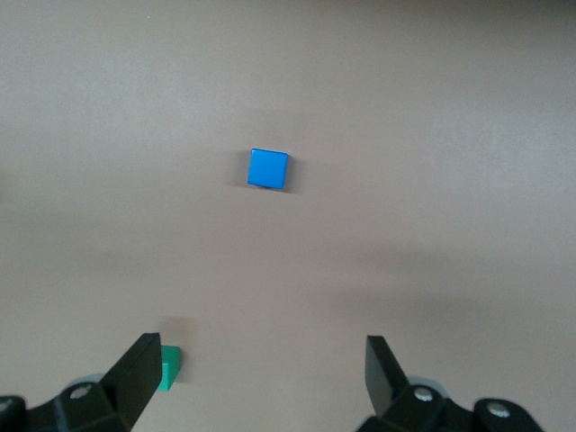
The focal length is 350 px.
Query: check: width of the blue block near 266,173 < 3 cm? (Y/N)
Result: N.
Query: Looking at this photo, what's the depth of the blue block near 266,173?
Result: 18.9 in or so.
